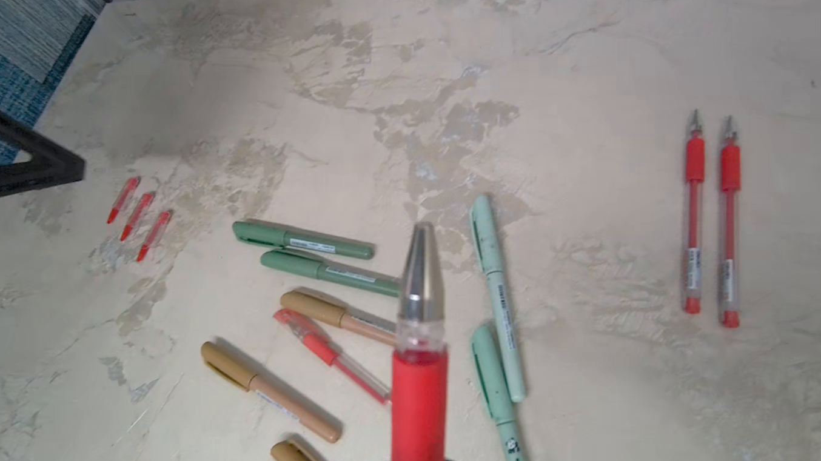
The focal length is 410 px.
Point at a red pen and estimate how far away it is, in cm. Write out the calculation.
Pixel: (731, 152)
Endpoints: (729, 327), (731, 117)
Apparent size = √((731 - 729)² + (327 - 117)²) = 210 px
Physical size ≈ 14.1 cm
Distance from the camera = focal length · physical size / apparent size = 410 · 14.1 / 210 = 27.5 cm
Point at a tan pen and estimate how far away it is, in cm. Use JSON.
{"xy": [242, 377], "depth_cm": 31.0}
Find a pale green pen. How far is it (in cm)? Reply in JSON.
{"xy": [492, 381], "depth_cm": 25.8}
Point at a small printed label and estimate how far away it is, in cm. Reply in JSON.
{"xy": [294, 243], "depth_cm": 34.2}
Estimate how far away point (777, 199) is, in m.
0.26
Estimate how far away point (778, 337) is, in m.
0.23
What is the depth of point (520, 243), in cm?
29.8
